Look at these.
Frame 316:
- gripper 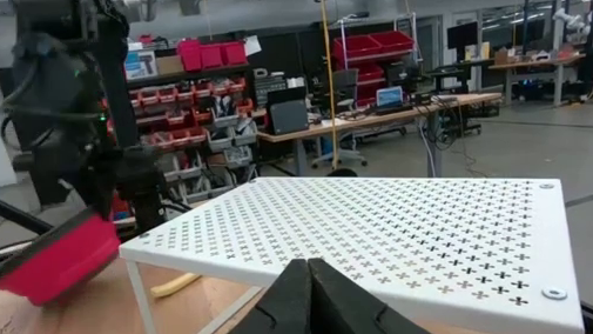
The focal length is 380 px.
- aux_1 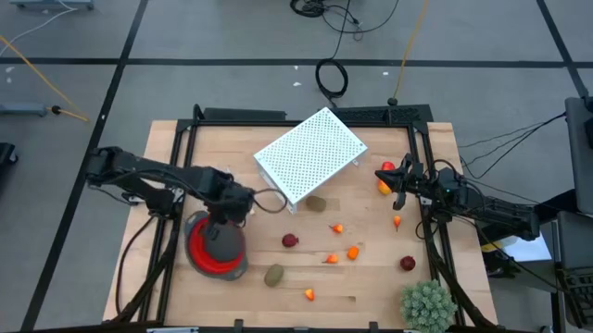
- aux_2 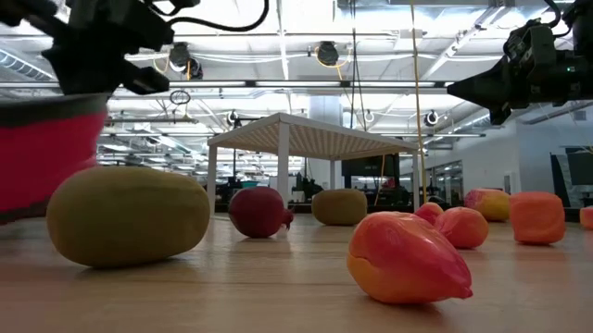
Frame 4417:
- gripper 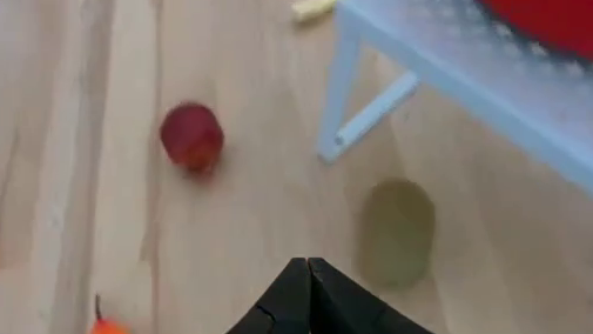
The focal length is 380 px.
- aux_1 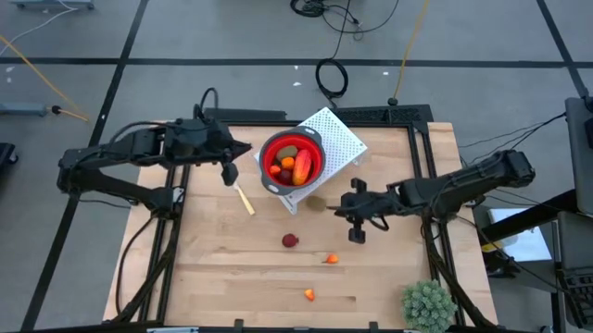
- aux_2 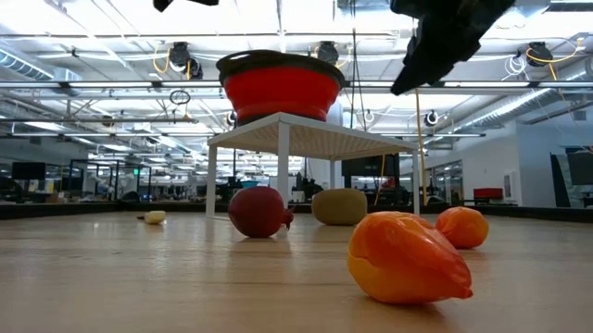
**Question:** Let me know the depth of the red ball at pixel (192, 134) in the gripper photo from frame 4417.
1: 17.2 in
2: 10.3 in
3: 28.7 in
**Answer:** 2

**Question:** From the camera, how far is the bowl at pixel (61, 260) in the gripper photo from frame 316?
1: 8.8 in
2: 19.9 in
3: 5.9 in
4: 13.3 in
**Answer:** 2

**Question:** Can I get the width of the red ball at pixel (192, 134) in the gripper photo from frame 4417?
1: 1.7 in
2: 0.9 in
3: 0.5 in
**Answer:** 1

